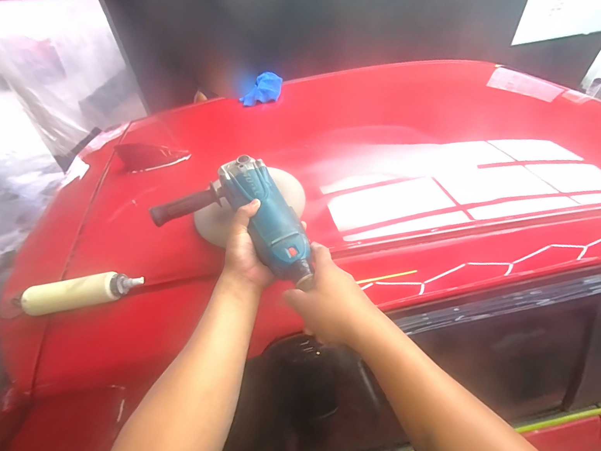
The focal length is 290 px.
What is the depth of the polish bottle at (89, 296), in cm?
51.9
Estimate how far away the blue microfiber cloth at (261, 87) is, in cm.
106.2
